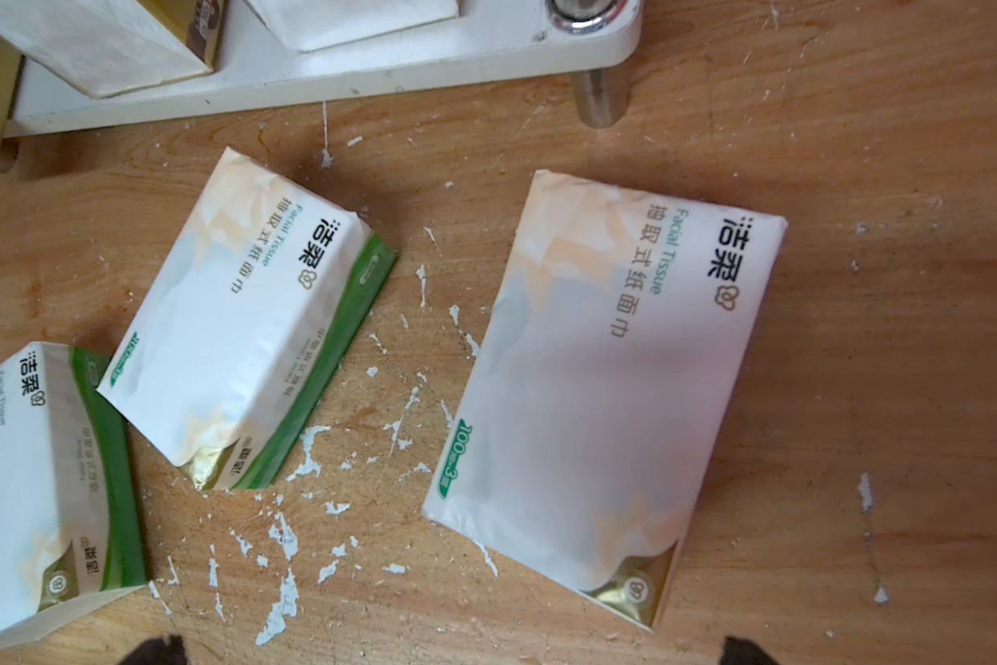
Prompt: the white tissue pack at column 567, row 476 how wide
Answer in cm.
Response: 8.5cm

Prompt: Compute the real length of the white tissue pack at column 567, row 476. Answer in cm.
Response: 12.9cm

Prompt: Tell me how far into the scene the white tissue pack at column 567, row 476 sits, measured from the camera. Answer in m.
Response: 0.181m

